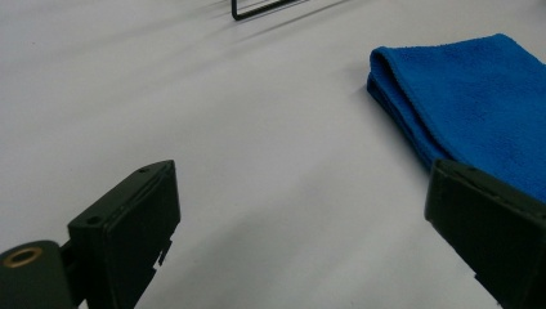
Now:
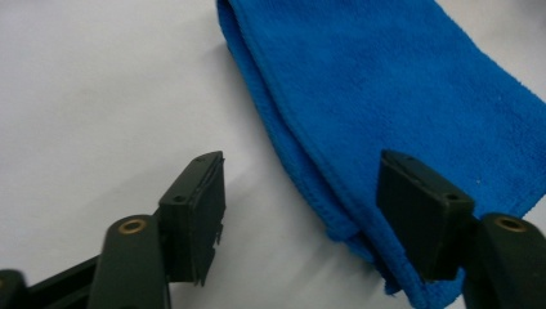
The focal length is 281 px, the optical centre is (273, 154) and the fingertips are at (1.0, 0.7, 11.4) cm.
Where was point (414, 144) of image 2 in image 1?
[541, 163]
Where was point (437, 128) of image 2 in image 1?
out of view
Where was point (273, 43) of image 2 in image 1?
[416, 85]
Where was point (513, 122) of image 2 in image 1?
out of view
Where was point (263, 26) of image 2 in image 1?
[406, 73]
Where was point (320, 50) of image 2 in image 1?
[444, 91]
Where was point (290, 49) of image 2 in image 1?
[427, 90]
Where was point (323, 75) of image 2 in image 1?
[451, 109]
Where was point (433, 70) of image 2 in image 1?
[540, 106]
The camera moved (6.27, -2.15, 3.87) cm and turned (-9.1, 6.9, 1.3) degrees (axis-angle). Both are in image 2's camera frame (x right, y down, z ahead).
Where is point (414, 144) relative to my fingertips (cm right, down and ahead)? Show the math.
Same point in image 1: (541, 163)
Lens distortion: small
With the camera's turn undone = (541, 163) rotated by (9.1, -6.9, -1.3) degrees = (484, 114)
Shift in x = 484 - 414 = 70 px
Pixels from centre = 484 - 273 = 211 px
Depth = (focal length * move right - pixels from centre * move ahead) / shift = (281 * 6.27 - 211 * 3.87) / 70 = (1761.87 - 816.57) / 70 = 945.3 / 70 = 13.5 cm
Right of the camera = (x - centre x) * depth / focal length = (414 - 273) * 13.5 / 281 = 6.8 cm
Down from the camera = (y - centre y) * depth / focal length = (144 - 154) * 13.5 / 281 = -0.5 cm
From the fingertips = (right, down, depth) - fingertips = (6.8, -0.5, 13.5) - (1.0, 0.7, 11.4) = (5.8, -1.2, 2.1) cm
Between the fingers? no
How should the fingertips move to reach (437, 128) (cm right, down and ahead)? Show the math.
Same point in image 1: out of view, so can't triangulate
Estimated depth ≈ 14.9 cm
Right of the camera = (x - centre x) * depth / focal length = (437 - 273) * 14.9 / 281 = 8.7 cm
Down from the camera = (y - centre y) * depth / focal length = (128 - 154) * 14.9 / 281 = -1.4 cm
From the fingertips = (right, down, depth) - fingertips = (8.7, -1.4, 14.9) - (1.0, 0.7, 11.4) = (7.7, -2.1, 3.5) cm
Between the fingers? no
